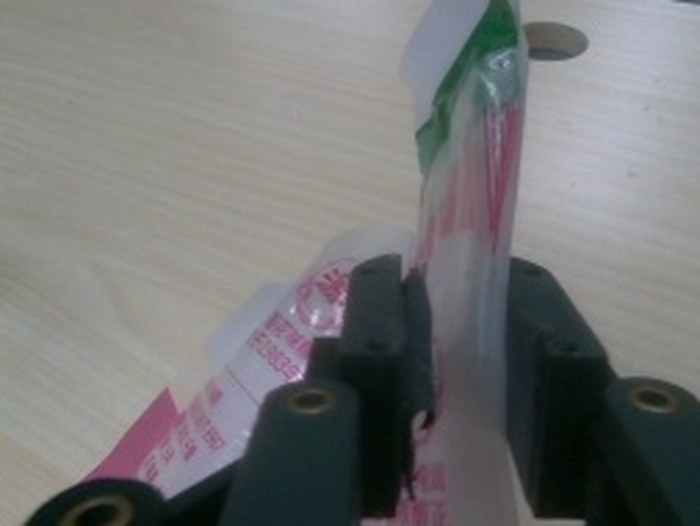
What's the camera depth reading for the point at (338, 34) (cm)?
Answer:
38.3
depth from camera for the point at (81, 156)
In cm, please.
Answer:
31.9
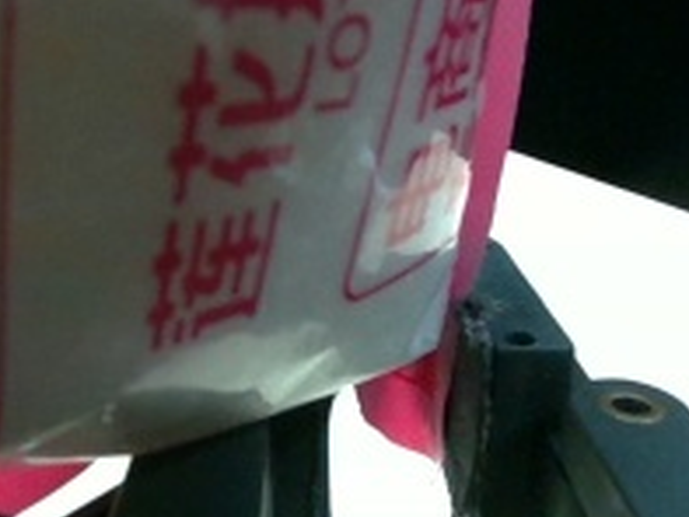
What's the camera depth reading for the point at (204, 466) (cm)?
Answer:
6.4
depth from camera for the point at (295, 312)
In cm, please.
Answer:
6.4
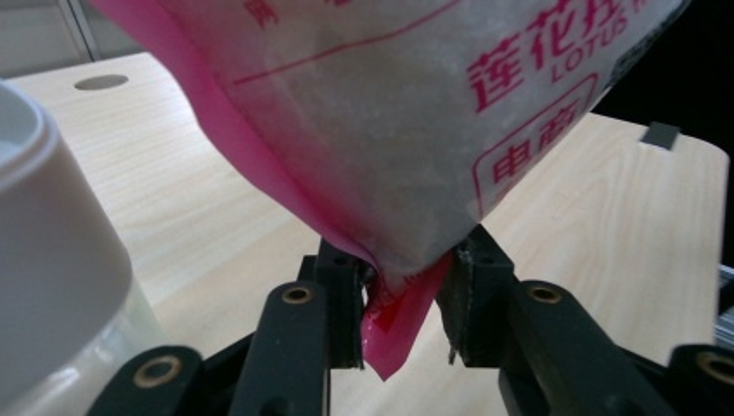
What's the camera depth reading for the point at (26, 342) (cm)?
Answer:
6.2
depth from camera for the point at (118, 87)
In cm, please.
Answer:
36.9
